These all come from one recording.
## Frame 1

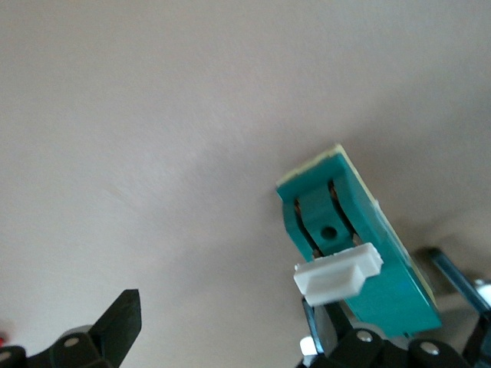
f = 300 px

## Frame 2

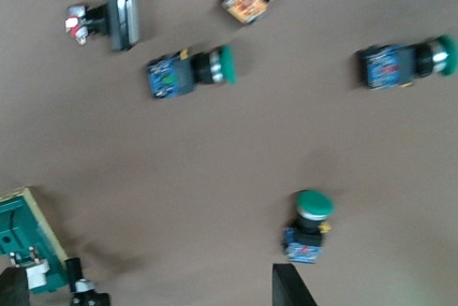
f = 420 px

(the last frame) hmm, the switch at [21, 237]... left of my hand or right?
Should be left.

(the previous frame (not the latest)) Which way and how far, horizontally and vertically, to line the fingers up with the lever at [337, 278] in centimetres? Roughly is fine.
Roughly 5 centimeters right and 2 centimeters up.

